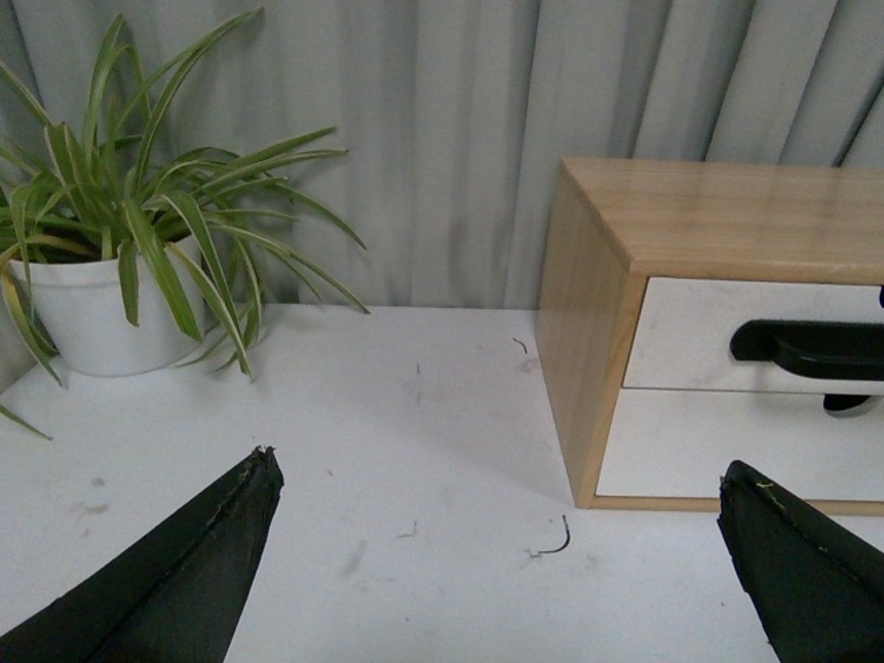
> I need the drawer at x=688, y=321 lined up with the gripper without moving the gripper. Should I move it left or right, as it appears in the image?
left
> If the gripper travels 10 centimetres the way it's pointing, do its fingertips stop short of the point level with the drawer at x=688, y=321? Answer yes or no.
Yes.
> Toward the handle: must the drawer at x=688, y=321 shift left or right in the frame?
right
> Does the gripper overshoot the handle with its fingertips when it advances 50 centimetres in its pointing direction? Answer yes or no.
Yes.
